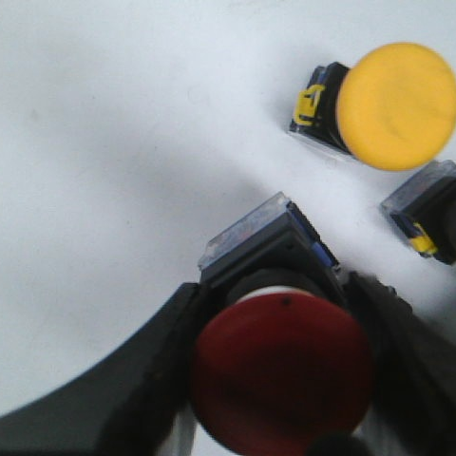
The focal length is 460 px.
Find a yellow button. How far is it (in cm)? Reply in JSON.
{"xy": [397, 108], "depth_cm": 13.8}
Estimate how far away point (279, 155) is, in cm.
21.0
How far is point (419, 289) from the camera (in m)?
0.23
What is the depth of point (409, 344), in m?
0.09
